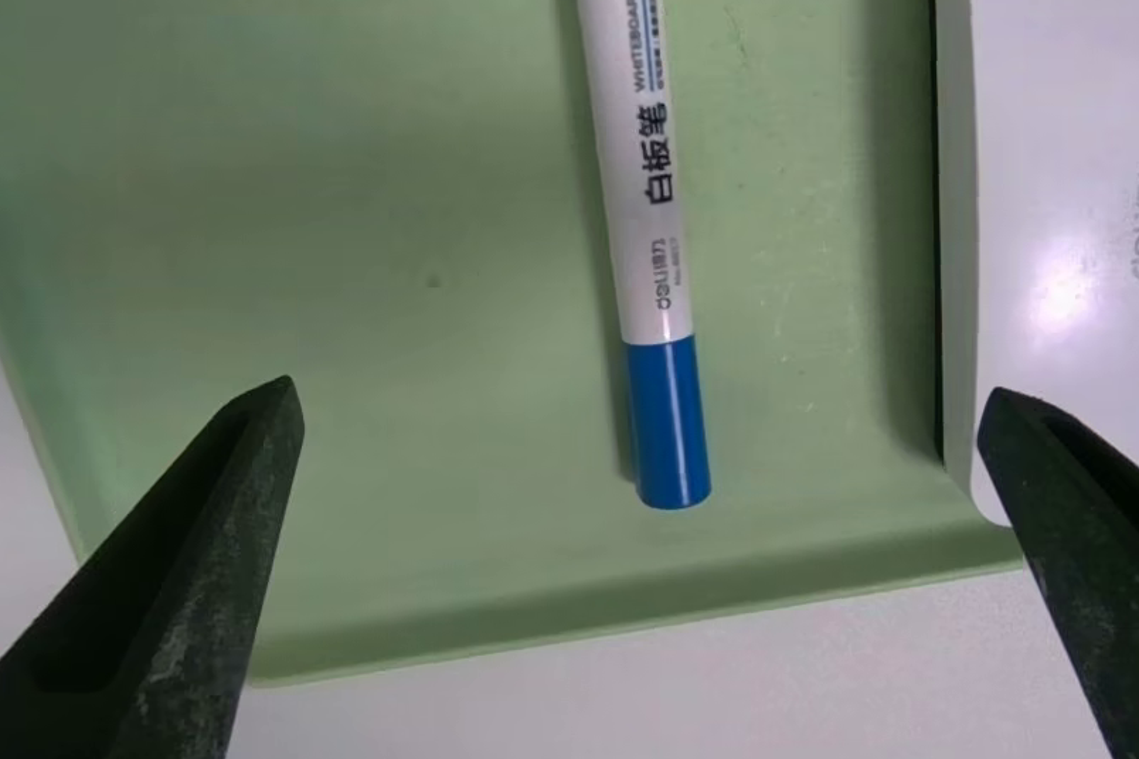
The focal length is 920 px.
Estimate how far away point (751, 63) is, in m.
0.185
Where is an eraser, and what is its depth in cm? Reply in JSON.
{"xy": [1109, 181], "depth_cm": 16.6}
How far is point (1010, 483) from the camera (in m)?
0.115
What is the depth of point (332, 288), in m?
0.195
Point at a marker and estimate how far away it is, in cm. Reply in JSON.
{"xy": [650, 207], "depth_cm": 17.9}
